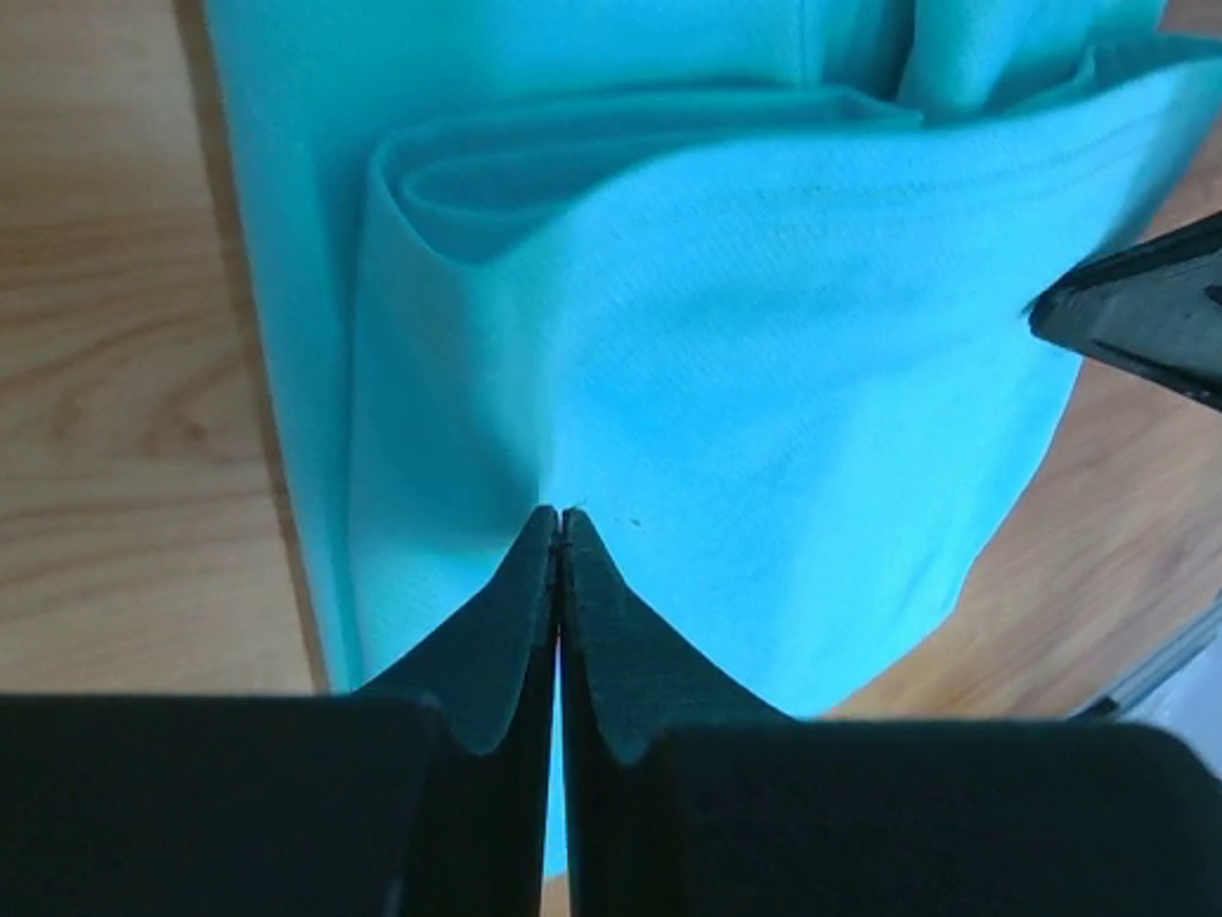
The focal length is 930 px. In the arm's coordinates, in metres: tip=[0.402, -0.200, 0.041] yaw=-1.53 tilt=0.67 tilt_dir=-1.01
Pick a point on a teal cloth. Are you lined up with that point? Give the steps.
Teal cloth: at (672, 166)
Where the gripper would land, going straight down: (527, 509)
Gap right in the picture ≈ 0.024 m
Gap up in the picture ≈ 0.055 m
Picture right, in the arm's axes = (cos(yaw), sin(yaw)) = (cos(-1.53), sin(-1.53)) = (0.041, -0.999)
Picture up, in the arm's axes = (-sin(yaw), cos(yaw)) = (0.999, 0.041)
Move = gap right × picture right + gap up × picture up = 0.024 × (0.041, -0.999) + 0.055 × (0.999, 0.041) = (0.056, -0.022) m
New position = tip + move = (0.402, -0.200) + (0.056, -0.022) = (0.458, -0.222) m
Distance to move = √(0.056² + (-0.022)²) = 0.060 m
Lined up (within 0.02 m)? 0.060 ≥ 0.02, so no
